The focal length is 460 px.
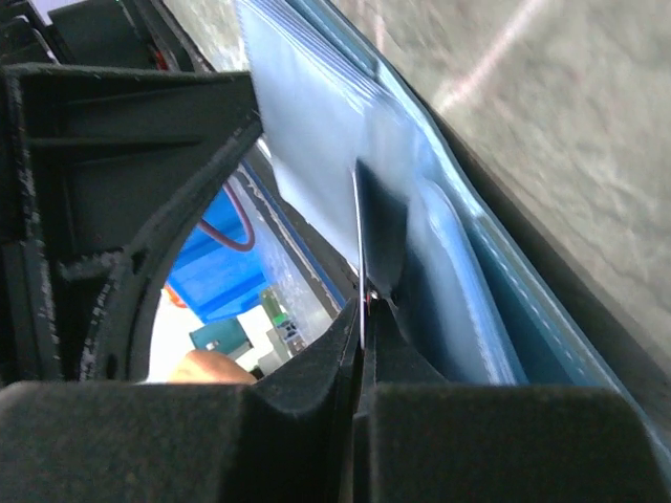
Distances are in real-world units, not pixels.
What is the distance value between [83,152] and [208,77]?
0.154ft

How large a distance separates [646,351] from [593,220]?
2.4 centimetres

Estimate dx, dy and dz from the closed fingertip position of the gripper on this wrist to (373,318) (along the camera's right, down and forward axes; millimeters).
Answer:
(-1, 0, -29)

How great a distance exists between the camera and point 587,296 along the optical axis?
0.249ft

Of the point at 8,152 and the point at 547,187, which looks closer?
the point at 547,187

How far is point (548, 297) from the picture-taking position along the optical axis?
0.261 feet

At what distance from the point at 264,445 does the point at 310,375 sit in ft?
0.14

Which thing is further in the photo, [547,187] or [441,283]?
[441,283]

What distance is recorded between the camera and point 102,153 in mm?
153

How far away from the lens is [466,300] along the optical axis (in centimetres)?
9.1

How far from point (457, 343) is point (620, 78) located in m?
0.07

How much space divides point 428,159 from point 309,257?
8.02 inches

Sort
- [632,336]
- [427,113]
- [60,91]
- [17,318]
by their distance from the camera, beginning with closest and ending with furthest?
[632,336] < [427,113] < [17,318] < [60,91]

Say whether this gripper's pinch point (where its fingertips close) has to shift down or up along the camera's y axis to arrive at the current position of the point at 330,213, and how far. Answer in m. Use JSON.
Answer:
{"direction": "up", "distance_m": 0.031}

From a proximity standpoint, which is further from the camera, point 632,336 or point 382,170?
point 382,170

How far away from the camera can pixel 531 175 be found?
0.07 metres

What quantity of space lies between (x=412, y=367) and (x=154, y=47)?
0.38m

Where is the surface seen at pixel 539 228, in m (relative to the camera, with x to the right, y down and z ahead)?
(0.037, -0.004, 0.079)

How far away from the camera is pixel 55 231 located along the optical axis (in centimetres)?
14.3

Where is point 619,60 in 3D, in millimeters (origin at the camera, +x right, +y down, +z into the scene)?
(34, -23, 51)

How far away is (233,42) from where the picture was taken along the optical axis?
208 millimetres

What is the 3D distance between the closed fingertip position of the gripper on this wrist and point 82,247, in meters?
0.09

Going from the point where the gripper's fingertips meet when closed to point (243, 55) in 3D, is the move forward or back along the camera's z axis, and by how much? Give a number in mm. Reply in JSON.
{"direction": "forward", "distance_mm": 54}

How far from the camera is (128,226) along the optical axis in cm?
15.3

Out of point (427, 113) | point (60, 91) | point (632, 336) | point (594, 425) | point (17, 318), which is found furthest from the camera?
point (60, 91)

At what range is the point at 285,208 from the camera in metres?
0.29

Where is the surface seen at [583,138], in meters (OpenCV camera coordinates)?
(0.035, -0.016, 0.061)
